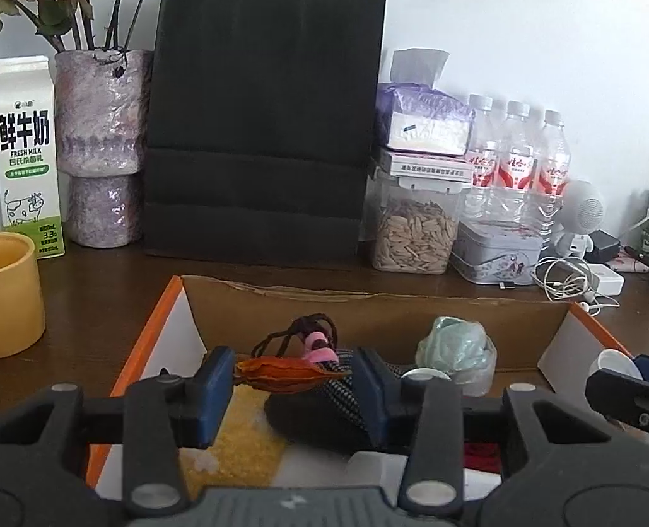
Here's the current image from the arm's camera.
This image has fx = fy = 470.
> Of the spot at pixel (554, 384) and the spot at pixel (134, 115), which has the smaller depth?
The closer one is the spot at pixel (554, 384).
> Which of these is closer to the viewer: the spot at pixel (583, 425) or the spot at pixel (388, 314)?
The spot at pixel (583, 425), I think.
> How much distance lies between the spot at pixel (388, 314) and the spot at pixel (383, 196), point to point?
approx 8.5 in
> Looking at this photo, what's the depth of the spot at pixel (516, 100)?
The spot at pixel (516, 100) sits about 24.5 in away.
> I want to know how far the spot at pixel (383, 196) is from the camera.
Approximately 21.2 in.
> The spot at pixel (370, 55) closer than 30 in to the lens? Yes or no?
yes
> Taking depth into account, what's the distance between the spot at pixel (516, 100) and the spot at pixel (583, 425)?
approx 25.5 in
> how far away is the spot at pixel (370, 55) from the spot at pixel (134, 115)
Around 10.9 in.
